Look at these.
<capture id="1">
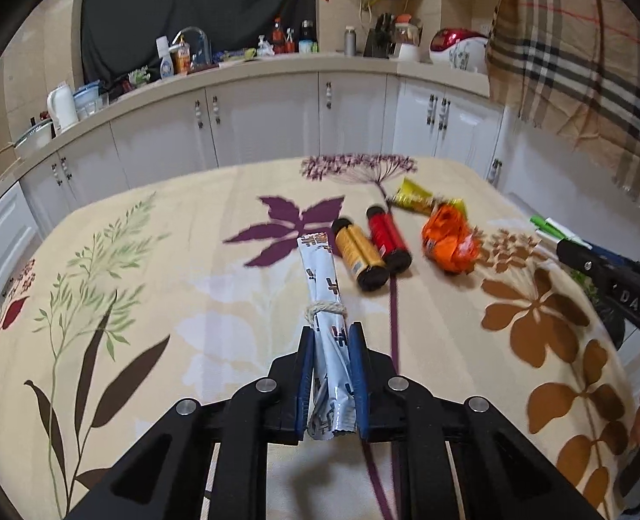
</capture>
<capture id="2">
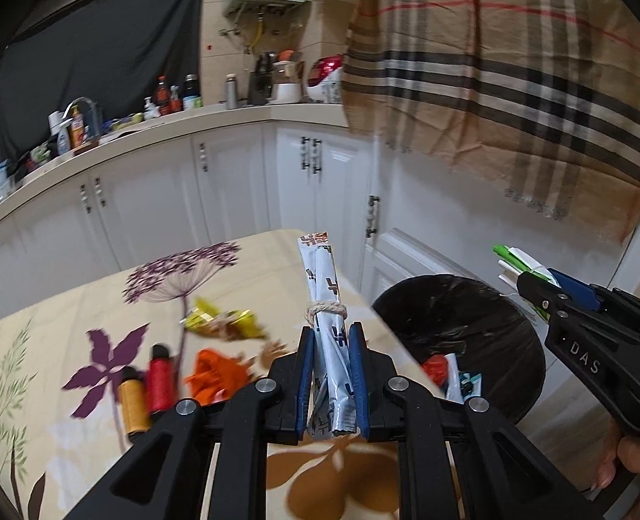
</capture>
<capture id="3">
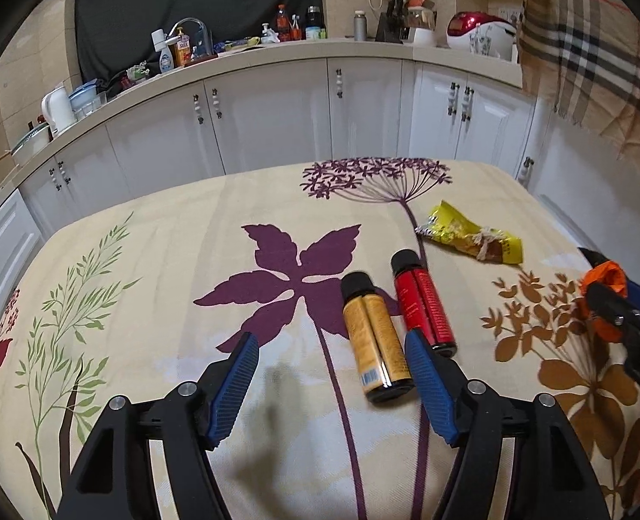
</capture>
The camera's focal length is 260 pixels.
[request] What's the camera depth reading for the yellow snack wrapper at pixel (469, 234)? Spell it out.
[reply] Sixteen centimetres.
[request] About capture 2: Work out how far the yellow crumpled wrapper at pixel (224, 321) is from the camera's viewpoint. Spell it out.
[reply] Twenty-one centimetres.
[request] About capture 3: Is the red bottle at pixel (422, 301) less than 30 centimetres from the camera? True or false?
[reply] True.
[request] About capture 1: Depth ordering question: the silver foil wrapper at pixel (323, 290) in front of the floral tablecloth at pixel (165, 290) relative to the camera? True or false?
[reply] True.
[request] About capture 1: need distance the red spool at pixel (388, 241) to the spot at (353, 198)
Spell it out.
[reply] Ten centimetres.
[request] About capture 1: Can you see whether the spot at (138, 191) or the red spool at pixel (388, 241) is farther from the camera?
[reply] The spot at (138, 191).
